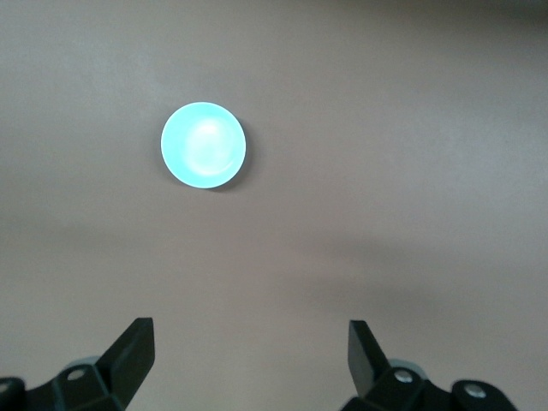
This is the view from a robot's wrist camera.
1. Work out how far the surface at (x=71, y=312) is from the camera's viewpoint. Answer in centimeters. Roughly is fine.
I'd estimate 55 cm.
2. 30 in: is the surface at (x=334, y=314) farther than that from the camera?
no
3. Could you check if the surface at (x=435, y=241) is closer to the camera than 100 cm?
yes
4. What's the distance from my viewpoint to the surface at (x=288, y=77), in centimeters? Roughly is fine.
It's 50 cm away.
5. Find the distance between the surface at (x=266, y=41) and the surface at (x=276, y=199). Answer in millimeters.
Estimated: 237 mm.
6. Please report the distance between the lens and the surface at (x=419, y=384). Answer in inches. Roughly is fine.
About 4 in from the camera.
